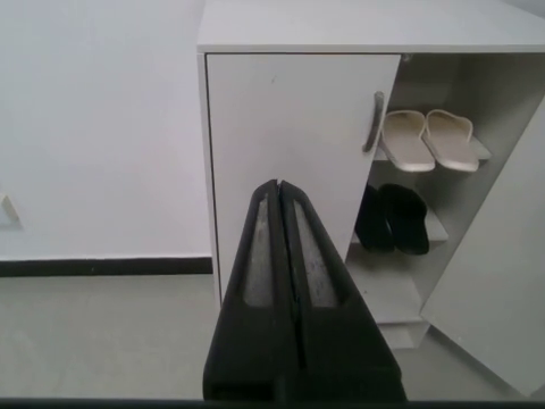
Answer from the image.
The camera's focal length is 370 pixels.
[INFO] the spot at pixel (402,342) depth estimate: 113.7 centimeters
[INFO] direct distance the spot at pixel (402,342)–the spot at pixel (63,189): 108.3 centimeters
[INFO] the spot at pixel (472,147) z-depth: 79.2 centimeters
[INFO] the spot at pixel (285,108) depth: 57.2 centimeters
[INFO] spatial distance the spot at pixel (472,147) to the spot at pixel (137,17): 74.3 centimeters
